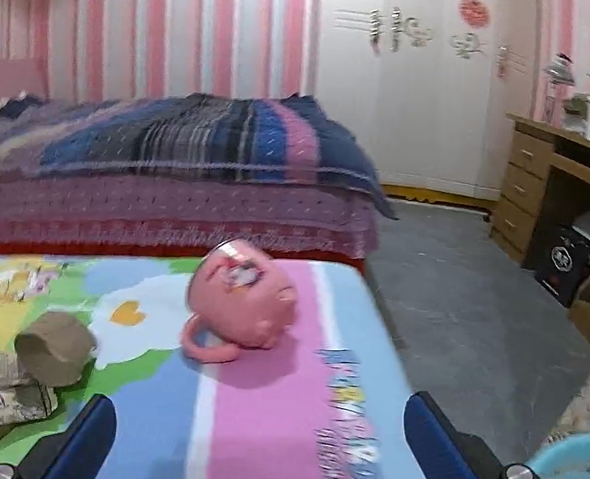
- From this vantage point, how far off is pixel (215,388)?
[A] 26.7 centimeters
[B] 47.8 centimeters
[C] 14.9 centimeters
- [A] 26.7 centimeters
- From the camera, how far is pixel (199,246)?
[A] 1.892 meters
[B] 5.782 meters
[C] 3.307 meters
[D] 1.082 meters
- [D] 1.082 meters
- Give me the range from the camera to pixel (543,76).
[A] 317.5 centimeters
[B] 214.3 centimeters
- [B] 214.3 centimeters
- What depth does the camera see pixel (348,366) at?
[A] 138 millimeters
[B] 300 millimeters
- [B] 300 millimeters
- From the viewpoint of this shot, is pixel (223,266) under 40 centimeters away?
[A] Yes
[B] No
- [A] Yes
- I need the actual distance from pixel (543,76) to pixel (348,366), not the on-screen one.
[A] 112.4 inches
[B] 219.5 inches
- [A] 112.4 inches
